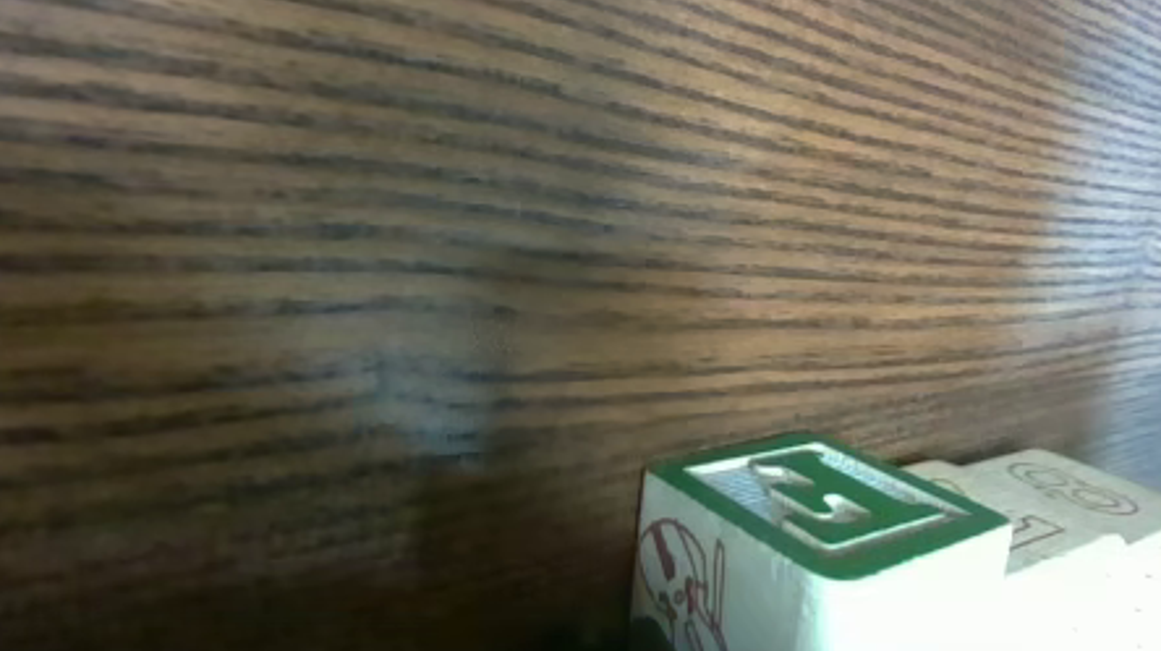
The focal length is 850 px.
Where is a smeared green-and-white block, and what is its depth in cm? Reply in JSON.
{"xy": [822, 566], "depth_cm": 7.8}
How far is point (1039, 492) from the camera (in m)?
0.127
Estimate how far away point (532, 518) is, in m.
0.089
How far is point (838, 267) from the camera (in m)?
0.109
